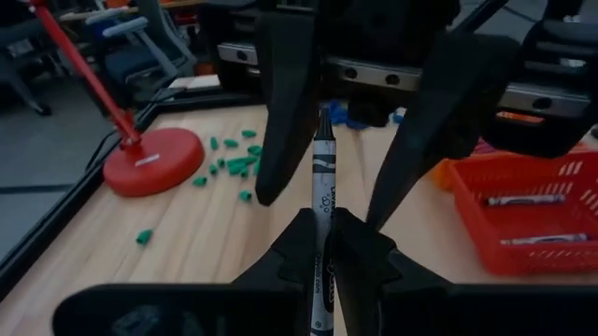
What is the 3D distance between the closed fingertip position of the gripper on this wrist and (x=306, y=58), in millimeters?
69

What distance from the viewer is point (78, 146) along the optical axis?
233.1 cm

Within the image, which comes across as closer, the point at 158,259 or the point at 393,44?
the point at 393,44

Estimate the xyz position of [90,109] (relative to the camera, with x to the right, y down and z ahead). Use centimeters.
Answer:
(-199.7, -57.9, 283.9)

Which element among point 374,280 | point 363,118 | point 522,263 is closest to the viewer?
point 374,280

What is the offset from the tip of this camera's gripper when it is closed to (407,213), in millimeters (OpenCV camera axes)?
(111, 29, 233)

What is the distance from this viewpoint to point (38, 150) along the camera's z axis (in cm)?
234.8

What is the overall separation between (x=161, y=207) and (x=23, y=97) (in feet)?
11.625

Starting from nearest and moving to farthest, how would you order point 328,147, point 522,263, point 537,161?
point 328,147 < point 522,263 < point 537,161

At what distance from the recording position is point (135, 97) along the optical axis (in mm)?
2571

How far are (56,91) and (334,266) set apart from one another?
4.283m

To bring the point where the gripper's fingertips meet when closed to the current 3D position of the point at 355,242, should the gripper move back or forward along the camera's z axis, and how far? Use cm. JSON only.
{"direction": "back", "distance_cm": 3.1}

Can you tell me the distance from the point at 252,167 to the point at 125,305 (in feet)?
1.344

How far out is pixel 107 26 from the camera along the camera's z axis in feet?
6.545

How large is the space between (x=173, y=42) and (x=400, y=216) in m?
2.081

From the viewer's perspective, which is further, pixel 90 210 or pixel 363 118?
pixel 90 210

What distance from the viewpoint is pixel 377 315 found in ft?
0.206

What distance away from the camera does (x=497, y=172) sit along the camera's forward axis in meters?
0.321

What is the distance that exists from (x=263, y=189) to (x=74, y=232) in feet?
1.297

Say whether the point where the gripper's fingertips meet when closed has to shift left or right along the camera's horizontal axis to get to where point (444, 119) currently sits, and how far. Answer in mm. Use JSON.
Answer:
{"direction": "right", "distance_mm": 41}

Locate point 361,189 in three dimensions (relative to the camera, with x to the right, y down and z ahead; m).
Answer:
(0.075, 0.024, 0.380)

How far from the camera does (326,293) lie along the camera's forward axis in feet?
0.314

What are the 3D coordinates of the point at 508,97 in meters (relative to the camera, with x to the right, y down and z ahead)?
(0.089, -0.031, 0.129)

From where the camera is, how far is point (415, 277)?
0.060 m

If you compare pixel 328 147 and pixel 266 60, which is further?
pixel 266 60

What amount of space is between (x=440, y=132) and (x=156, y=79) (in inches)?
89.66

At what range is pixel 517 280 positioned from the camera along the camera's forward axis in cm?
26.6
